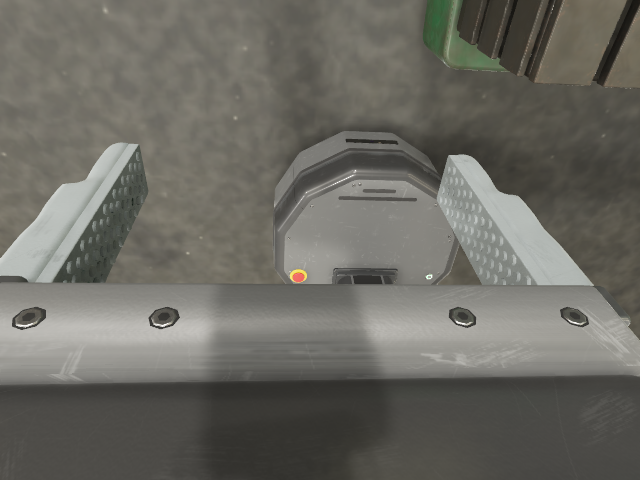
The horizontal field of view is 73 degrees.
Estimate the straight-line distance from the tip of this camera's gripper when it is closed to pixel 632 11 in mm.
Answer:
660

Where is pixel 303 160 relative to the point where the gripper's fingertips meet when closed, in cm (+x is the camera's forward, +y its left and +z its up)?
(100.4, 3.6, 19.0)

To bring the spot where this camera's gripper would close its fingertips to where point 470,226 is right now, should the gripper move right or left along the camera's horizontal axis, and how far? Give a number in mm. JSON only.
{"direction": "right", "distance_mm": 58}

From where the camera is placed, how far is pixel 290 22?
1048mm

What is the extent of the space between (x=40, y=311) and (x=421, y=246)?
1139 millimetres

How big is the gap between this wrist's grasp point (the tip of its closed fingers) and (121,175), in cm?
6.1

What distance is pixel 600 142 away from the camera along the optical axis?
1302mm

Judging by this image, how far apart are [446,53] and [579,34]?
1.255 feet

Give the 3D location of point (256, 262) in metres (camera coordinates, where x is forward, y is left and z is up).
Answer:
(1.493, 0.220, -0.078)

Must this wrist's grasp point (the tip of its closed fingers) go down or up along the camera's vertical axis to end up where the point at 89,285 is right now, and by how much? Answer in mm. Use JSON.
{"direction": "down", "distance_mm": 33}

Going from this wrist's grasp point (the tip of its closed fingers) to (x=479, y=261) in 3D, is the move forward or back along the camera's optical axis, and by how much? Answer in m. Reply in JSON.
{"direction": "back", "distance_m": 0.027}

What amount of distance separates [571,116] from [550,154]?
12.1 centimetres

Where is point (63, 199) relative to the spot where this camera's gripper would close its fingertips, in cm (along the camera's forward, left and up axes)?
(-4.4, 6.2, -1.4)

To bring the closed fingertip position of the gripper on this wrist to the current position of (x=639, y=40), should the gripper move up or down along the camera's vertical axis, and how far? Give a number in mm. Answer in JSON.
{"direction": "up", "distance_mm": 250}

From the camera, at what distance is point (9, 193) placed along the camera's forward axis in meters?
1.273

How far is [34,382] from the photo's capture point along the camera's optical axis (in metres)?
0.061

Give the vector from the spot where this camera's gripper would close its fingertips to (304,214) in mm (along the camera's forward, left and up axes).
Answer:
(913, 30, 39)

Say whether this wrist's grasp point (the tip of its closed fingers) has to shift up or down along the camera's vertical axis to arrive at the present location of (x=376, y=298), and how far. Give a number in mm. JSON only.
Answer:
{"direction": "down", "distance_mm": 36}

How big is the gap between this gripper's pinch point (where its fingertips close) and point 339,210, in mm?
916

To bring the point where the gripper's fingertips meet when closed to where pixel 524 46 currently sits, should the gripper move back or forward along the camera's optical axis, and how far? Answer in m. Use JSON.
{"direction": "forward", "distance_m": 0.460}
